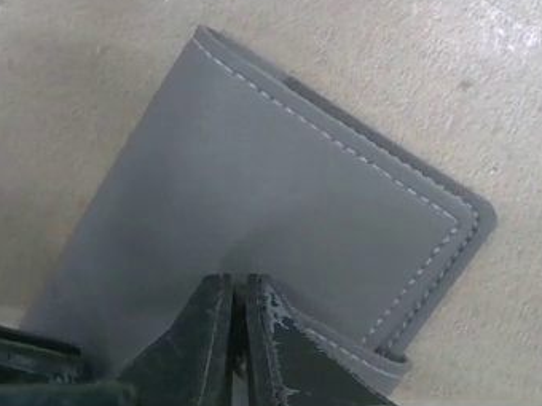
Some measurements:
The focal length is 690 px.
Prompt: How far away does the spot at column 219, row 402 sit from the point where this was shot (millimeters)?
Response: I'd say 82 mm.

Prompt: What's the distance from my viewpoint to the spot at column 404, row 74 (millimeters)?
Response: Somewhere near 157 mm.

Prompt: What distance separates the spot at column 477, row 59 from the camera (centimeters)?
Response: Looks like 15.4 cm.

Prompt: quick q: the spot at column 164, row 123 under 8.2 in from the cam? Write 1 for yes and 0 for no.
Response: 1

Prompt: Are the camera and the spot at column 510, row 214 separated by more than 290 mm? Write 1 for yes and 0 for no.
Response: 0

